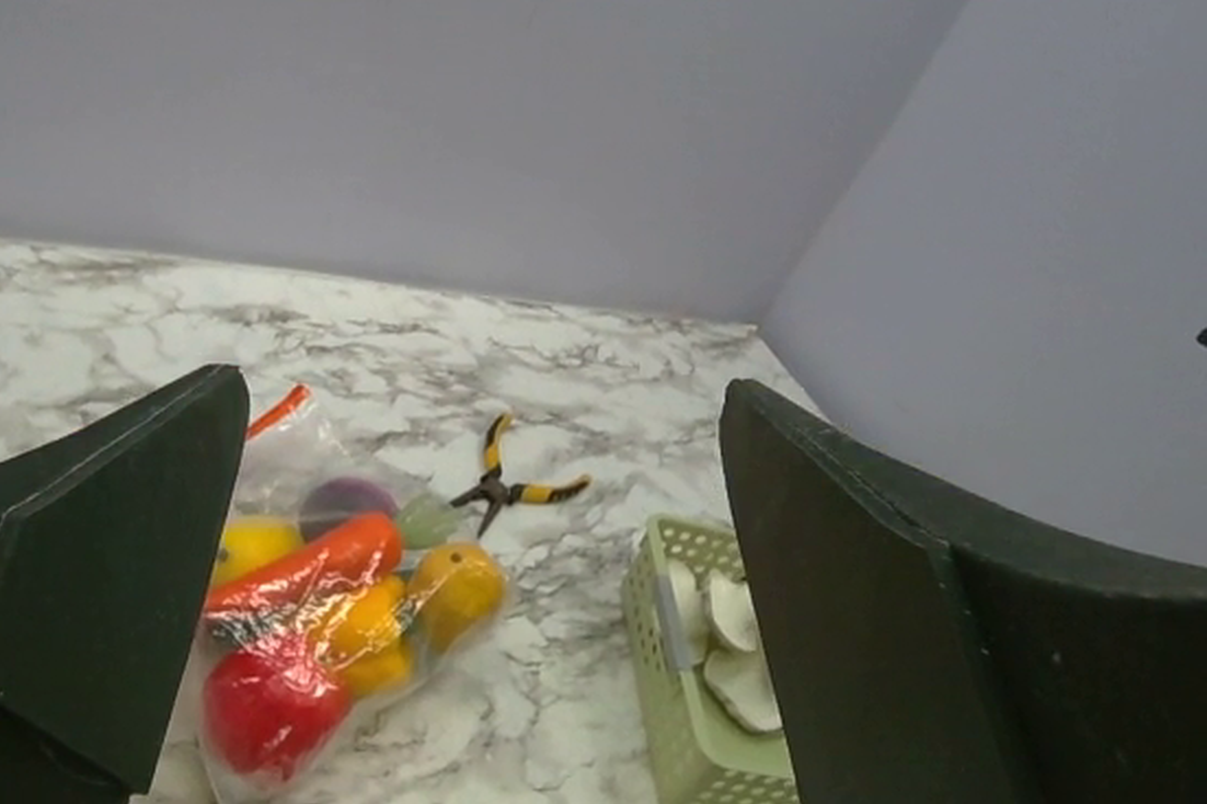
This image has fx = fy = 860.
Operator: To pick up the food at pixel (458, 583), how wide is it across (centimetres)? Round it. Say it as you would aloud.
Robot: Six centimetres.
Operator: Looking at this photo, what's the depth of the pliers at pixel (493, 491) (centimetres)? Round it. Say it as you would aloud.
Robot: Seventy-six centimetres.
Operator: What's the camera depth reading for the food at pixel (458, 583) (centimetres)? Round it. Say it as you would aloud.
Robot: Fifty-three centimetres.
